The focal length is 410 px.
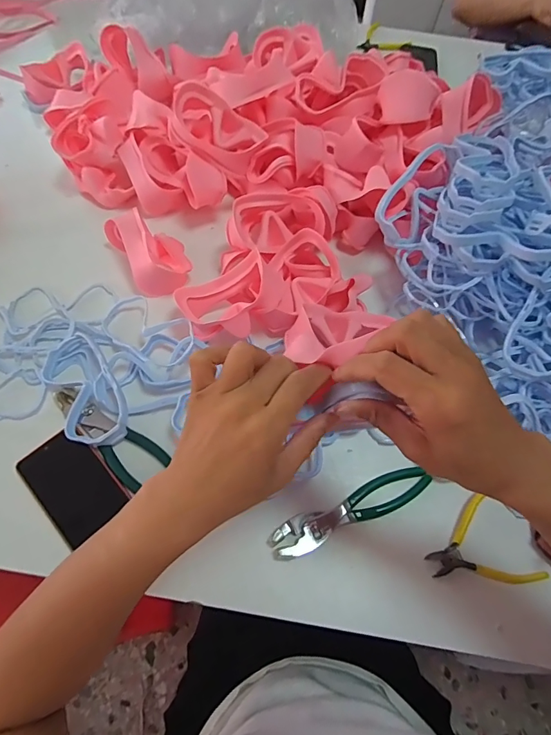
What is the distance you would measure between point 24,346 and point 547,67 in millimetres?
1057

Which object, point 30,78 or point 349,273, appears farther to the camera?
point 30,78

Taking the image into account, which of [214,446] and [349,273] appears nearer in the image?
[214,446]

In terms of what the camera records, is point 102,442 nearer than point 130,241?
Yes

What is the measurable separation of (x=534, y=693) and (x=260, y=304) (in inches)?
49.30

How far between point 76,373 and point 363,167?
0.49 metres

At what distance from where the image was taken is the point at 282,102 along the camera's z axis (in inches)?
25.60

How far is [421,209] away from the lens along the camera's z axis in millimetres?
558

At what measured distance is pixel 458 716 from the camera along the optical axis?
1034 millimetres

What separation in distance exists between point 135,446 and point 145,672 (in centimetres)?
86.5

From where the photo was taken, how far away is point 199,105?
23.80 inches

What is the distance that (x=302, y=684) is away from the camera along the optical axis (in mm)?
445

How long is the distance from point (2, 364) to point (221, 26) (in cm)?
77.6

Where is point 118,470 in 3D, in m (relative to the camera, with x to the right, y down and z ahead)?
(-0.184, 0.120, 0.481)

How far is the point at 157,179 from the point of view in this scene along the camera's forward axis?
0.64 m

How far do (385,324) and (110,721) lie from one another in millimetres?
1145

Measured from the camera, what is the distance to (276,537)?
0.45 meters

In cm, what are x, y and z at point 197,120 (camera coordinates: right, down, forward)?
(-11.9, -37.5, 62.3)

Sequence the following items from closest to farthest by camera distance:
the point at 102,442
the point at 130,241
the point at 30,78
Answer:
1. the point at 102,442
2. the point at 130,241
3. the point at 30,78

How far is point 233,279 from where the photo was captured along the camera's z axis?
0.56m

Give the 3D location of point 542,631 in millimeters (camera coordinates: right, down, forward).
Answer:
(279, 276, 429)

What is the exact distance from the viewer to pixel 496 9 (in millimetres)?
1079

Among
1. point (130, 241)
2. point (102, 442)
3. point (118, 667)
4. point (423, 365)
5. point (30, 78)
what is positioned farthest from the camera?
point (118, 667)
